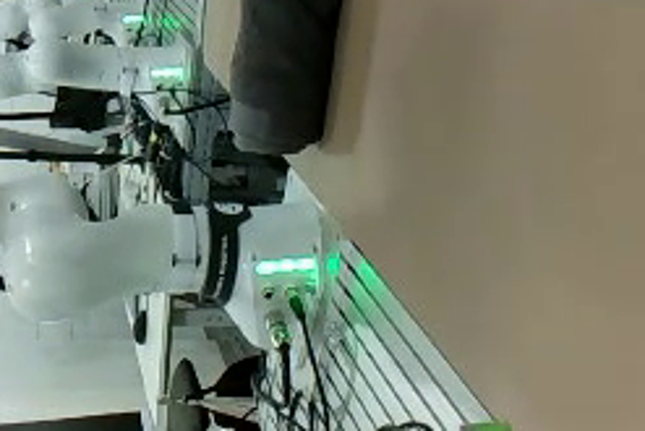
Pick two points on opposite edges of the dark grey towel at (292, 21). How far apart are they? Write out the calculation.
Physical size: about 7.4 cm
Opposite edges: (242, 16), (335, 27)
Size in pixels = sqrt((335 - 242)^2 + (27 - 16)^2) = 94 px
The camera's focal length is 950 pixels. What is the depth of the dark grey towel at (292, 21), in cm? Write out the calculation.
Depth = focal length * physical size / size in pixels = 950 * 7.4 / 94 = 74.8 cm
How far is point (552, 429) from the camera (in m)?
0.42
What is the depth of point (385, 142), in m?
0.64
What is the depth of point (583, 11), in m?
0.41
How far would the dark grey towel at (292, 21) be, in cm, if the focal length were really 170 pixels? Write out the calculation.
Depth = focal length * physical size / size in pixels = 170 * 7.4 / 94 = 13.4 cm
